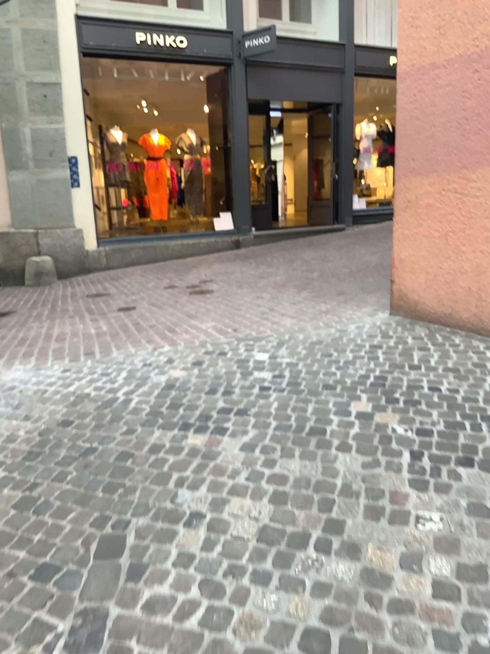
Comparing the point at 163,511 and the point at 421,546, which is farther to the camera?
the point at 163,511

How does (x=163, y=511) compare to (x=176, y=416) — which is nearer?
(x=163, y=511)

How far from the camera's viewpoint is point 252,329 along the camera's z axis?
432 cm

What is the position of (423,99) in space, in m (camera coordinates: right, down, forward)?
(1.28, -1.57, 3.93)

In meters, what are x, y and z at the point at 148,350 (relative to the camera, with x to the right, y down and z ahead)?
(-0.69, 0.22, 3.98)

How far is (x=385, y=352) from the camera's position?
12.1 ft

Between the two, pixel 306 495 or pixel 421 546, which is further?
pixel 306 495

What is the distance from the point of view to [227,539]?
2.08m

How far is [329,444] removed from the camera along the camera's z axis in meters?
2.63

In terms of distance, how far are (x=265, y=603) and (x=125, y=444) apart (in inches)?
47.9

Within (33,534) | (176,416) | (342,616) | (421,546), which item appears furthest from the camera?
(176,416)

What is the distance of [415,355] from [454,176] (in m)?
1.30

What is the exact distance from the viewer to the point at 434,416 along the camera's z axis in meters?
2.81

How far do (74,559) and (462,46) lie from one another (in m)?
3.76

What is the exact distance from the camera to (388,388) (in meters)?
3.15

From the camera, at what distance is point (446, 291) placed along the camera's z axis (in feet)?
13.2

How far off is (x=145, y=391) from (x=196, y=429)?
59cm

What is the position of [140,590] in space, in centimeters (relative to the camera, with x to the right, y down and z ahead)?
(-35, 92, 188)

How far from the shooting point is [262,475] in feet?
7.99

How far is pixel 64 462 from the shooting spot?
104 inches

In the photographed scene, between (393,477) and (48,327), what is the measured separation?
342cm

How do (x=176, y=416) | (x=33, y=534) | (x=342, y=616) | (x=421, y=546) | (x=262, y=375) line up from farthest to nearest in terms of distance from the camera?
(x=262, y=375), (x=176, y=416), (x=33, y=534), (x=421, y=546), (x=342, y=616)

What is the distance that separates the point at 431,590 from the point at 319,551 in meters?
0.39
